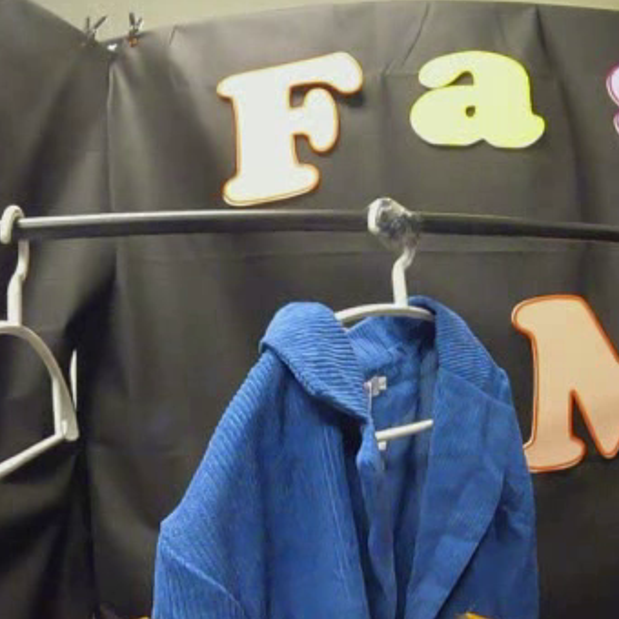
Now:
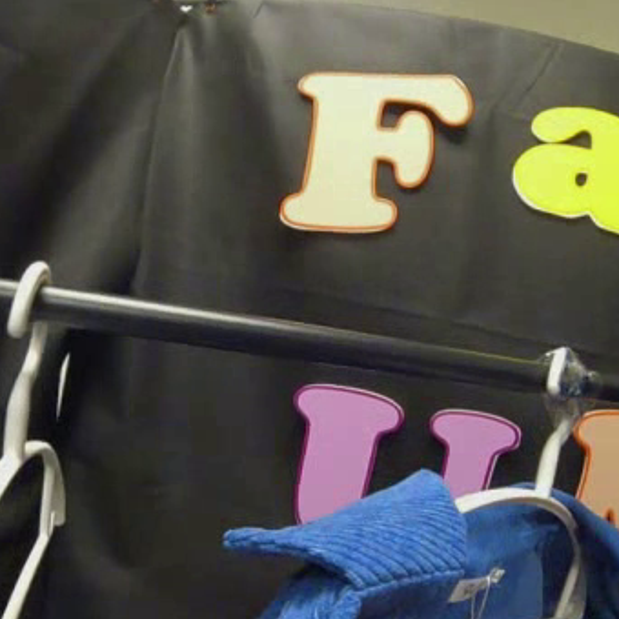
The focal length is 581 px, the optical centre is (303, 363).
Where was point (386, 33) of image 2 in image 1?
[282, 30]
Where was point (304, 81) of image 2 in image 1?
[221, 85]
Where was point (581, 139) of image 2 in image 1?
[464, 78]
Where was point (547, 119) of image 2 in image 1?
[430, 69]
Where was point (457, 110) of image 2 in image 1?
[351, 79]
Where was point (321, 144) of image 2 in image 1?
[244, 133]
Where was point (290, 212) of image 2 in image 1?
[231, 193]
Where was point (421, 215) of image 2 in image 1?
[339, 171]
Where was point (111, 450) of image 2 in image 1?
[123, 425]
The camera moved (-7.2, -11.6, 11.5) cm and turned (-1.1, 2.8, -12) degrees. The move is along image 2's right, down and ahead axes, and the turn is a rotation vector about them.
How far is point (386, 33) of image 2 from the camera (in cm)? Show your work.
Same point in image 1: (282, 30)
Lens distortion: too large to triangulate
Depth ≈ 79.8 cm
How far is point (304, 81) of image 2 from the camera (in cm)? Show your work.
Same point in image 1: (221, 85)
Lens distortion: too large to triangulate
Depth ≈ 79.9 cm
